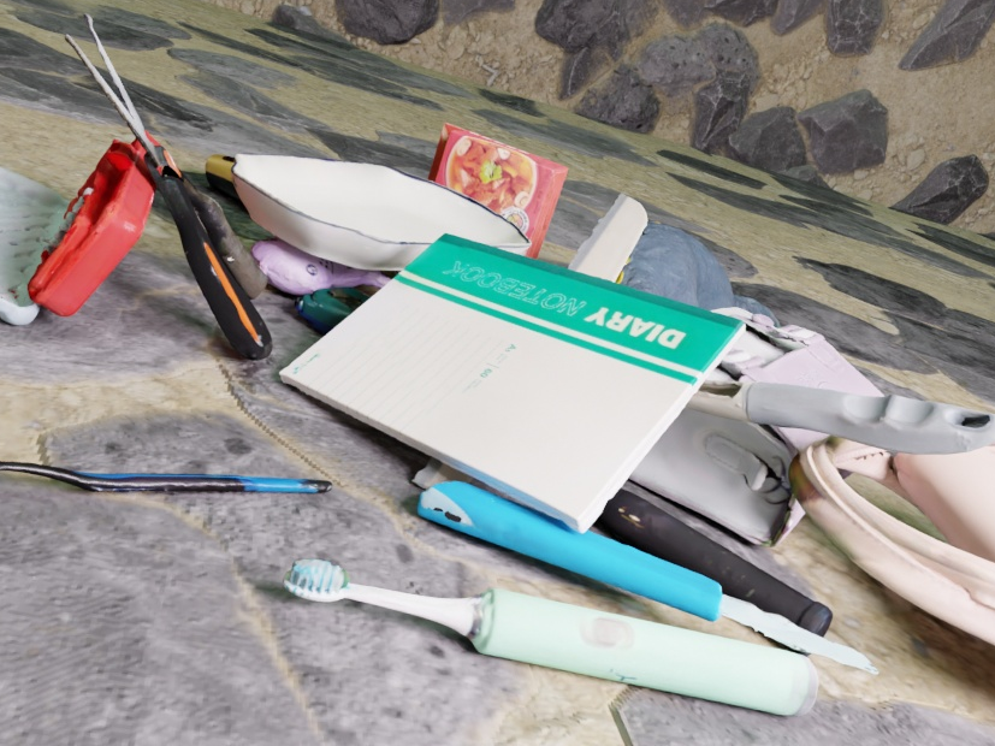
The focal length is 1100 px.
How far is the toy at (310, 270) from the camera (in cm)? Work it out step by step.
Edges: (251, 246), (380, 287)
Actual size across the view ≈ 9.7 cm
Size in the image = √((380 - 251)² + (287 - 246)²) = 135 px
Distance from the camera = focal length × actual size / size in the image = 1100 × 9.7 / 135 = 79.0 cm
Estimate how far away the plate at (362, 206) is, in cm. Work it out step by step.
Edges: (244, 208), (527, 238)
Actual size across the view ≈ 21.2 cm
Size in the image = √((527 - 244)² + (238 - 208)²) = 285 px
Distance from the camera = focal length × actual size / size in the image = 1100 × 21.2 / 285 = 81.8 cm
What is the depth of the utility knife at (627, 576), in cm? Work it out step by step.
Edges: (418, 494), (874, 666)
Actual size across the view ≈ 21.8 cm
Size in the image = √((874 - 418)² + (666 - 494)²) = 487 px
Distance from the camera = focal length × actual size / size in the image = 1100 × 21.8 / 487 = 49.2 cm
